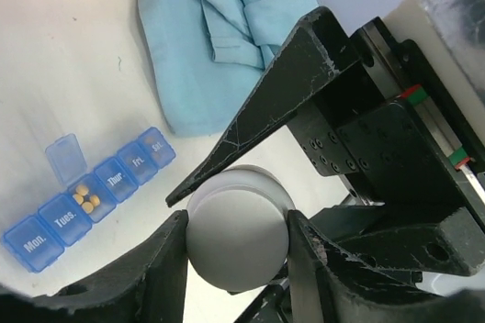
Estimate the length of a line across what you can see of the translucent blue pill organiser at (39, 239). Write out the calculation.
Actual size ≈ 7.4 cm
Edges: (47, 147), (105, 216)
Apparent size = √((105 - 47)² + (216 - 147)²) = 90 px
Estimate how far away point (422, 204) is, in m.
0.130
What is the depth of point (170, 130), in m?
0.401
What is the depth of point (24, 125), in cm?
30.2
